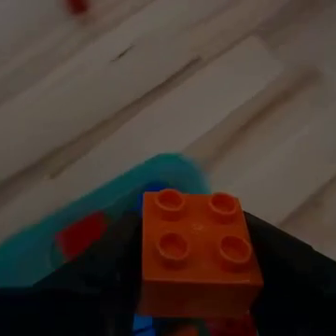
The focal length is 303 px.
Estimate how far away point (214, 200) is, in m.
0.09
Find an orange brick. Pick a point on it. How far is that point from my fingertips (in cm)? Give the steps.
Where the fingertips would meet: at (189, 223), depth ~ 11.0 cm
Orange brick: at (199, 246), depth ~ 8.1 cm
Forward = object depth - fingertip depth = 8.1 - 11.0 = -2.9 cm
Right of the fingertips ~ 0.0 cm
Down from the fingertips ~ 0.1 cm
Distance = sqrt(forward**2 + right**2 + down**2) = sqrt((-2.9)**2 + 0.0**2 + 0.1**2) = 2.9 cm
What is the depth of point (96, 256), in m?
0.07
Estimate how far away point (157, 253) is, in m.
0.08
